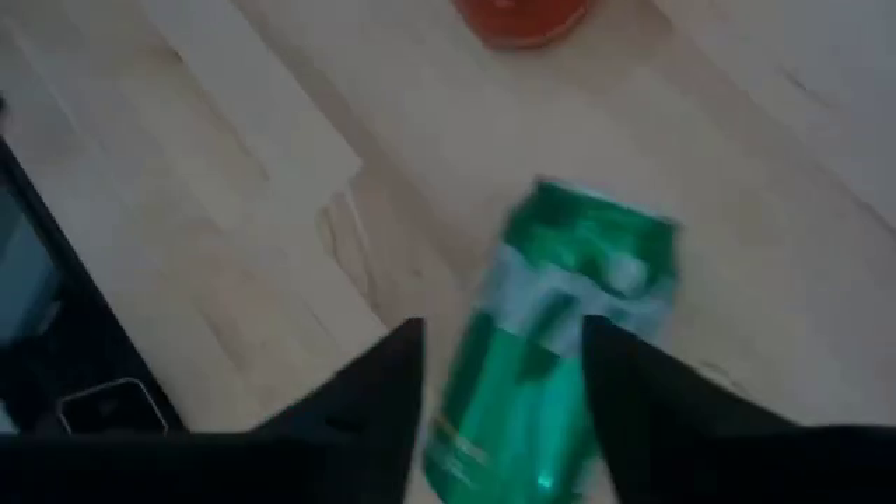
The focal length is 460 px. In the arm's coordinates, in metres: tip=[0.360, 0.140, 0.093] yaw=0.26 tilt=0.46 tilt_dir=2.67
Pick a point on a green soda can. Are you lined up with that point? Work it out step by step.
Green soda can: at (583, 265)
Where the gripper would land: (530, 307)
Gap right in the image ~ 0.016 m
Gap up in the image ~ 0.014 m
Image right, in the arm's axes = (cos(yaw), sin(yaw)) = (cos(0.26), sin(0.26)) = (0.966, 0.257)
Image up, in the arm's axes = (-sin(yaw), cos(yaw)) = (-0.257, 0.966)
Move = gap right * image right + gap up * image up = 0.016 * (0.966, 0.257) + 0.014 * (-0.257, 0.966) = (0.012, 0.018) m
Target = tip + move = (0.360, 0.140) + (0.012, 0.018) = (0.372, 0.158) m
Length of the move = sqrt(0.012**2 + 0.018**2) = 0.022 m
Lined up (within 0.02 m)? 0.022 >= 0.02, so no
